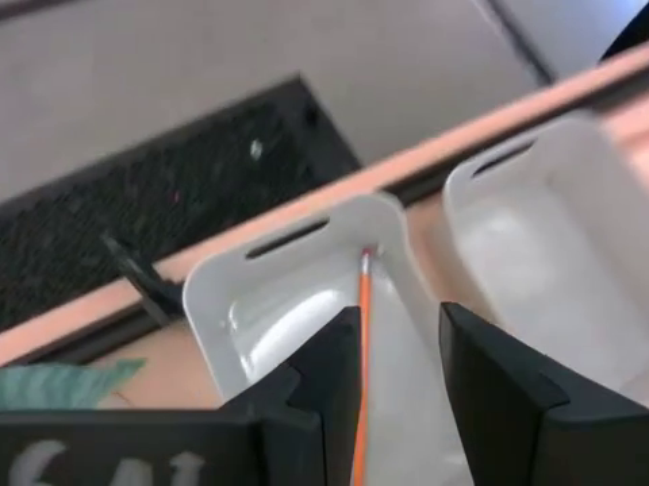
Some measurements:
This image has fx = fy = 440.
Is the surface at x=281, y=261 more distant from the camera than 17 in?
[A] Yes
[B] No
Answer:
[B] No
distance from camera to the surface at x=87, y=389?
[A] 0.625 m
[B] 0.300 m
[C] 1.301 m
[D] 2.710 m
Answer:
[B] 0.300 m
